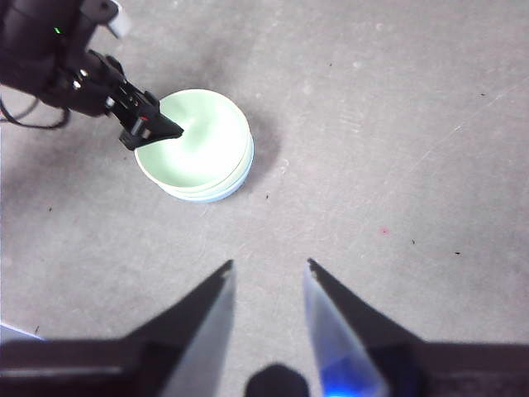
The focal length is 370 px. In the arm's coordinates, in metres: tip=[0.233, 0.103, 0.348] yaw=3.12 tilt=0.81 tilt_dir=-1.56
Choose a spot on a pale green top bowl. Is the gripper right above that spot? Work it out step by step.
Pale green top bowl: at (195, 161)
Going straight down, the gripper lands at: (277, 340)
Gap right in the picture ≈ -0.108 m
Gap up in the picture ≈ 0.213 m
Picture right, in the arm's axes = (cos(yaw), sin(yaw)) = (cos(3.12), sin(3.12)) = (-1.000, 0.022)
Picture up, in the arm's axes = (-sin(yaw), cos(yaw)) = (-0.022, -1.000)
Move = gap right × picture right + gap up × picture up = -0.108 × (-1.000, 0.022) + 0.213 × (-0.022, -1.000) = (0.103, -0.215) m
Goal = tip + move = (0.233, 0.103) + (0.103, -0.215) = (0.336, -0.112) m
Length of the move = √(0.103² + (-0.215)²) = 0.238 m
Lined up (within 0.02 m)? 0.238 ≥ 0.02, so no
